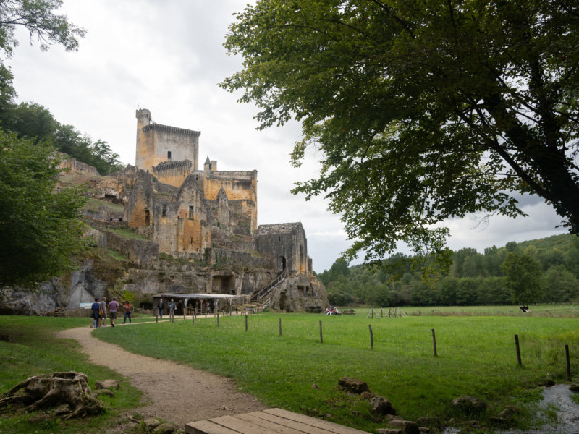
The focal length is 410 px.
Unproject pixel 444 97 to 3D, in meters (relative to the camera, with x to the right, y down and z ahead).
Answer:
(2.93, -2.27, 7.63)

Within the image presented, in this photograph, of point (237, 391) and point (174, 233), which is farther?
point (174, 233)

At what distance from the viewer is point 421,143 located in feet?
27.6

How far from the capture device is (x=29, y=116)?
158 ft

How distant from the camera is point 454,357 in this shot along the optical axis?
44.1ft

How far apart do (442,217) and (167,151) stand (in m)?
61.3

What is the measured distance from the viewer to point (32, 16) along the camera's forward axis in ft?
53.9

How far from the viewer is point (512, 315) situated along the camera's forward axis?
39.9m

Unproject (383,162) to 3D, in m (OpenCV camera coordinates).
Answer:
(2.06, -1.19, 8.79)

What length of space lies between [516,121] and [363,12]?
12.4 ft

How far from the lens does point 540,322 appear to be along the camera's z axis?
93.1ft

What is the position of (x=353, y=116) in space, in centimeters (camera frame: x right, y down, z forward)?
(135, -212, 852)

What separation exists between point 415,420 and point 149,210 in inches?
1546

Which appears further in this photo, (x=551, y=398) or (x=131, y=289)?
(x=131, y=289)

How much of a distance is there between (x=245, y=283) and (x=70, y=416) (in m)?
38.6

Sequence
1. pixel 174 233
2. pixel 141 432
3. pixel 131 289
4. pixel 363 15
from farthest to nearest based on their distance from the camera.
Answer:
pixel 174 233, pixel 131 289, pixel 363 15, pixel 141 432

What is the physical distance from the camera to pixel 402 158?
8606mm

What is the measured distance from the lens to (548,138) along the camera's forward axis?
7720 millimetres

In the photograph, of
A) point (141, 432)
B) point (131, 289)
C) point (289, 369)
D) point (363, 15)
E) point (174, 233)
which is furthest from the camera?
point (174, 233)

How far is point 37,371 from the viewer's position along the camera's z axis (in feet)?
30.8

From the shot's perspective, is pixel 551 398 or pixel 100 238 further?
pixel 100 238

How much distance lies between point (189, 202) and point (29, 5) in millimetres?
29973

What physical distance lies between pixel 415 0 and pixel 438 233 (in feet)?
18.5
